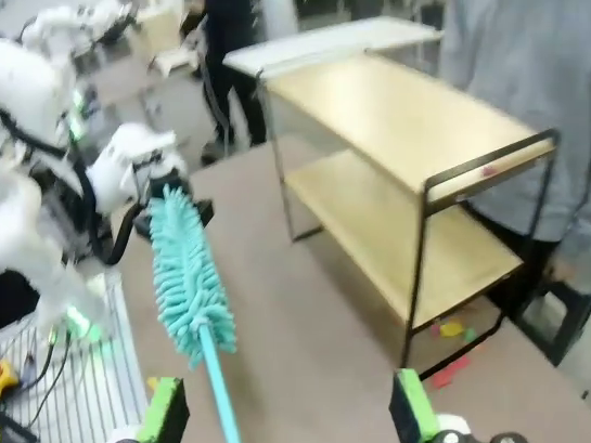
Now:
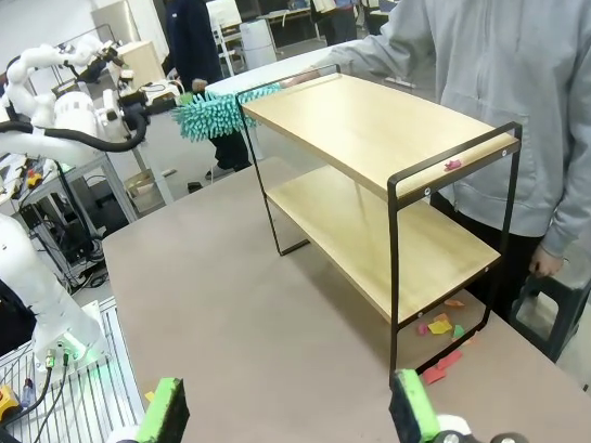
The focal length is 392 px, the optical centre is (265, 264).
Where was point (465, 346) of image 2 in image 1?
[476, 351]
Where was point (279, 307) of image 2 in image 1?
[289, 296]
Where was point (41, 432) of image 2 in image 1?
[40, 410]
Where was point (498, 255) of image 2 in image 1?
[521, 261]
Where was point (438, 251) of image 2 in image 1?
[459, 254]
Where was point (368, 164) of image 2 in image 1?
[397, 161]
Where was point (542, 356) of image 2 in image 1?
[553, 368]
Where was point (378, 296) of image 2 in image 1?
[394, 295]
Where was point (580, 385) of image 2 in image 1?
[580, 392]
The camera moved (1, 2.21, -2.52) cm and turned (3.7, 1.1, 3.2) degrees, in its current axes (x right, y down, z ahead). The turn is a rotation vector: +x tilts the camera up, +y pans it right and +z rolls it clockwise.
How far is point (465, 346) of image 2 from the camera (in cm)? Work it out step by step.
Same point in image 1: (476, 351)
Lens distortion: too large to triangulate
Estimated depth ≈ 57.4 cm
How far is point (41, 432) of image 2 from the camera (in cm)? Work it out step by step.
Same point in image 1: (40, 410)
Lens distortion: too large to triangulate
Estimated depth ≈ 78.3 cm
